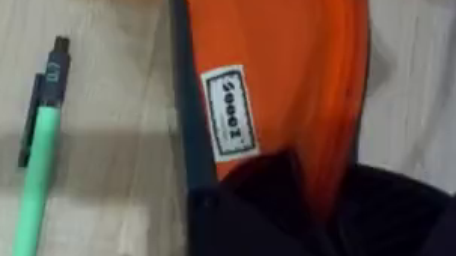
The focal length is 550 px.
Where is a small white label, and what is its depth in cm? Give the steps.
Location: (226, 86)
Endpoints: (211, 117), (251, 109)
Size in pixels = √((251 − 211)² + (117 − 109)²) = 41 px
Real size ≈ 1.7 cm
Depth = focal length × real size / size in pixels = 550 × 1.7 / 41 = 22.8 cm
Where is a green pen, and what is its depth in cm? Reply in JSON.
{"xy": [41, 130], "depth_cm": 24.6}
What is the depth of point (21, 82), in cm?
25.6
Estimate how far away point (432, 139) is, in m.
0.271
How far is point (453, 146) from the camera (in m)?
0.272
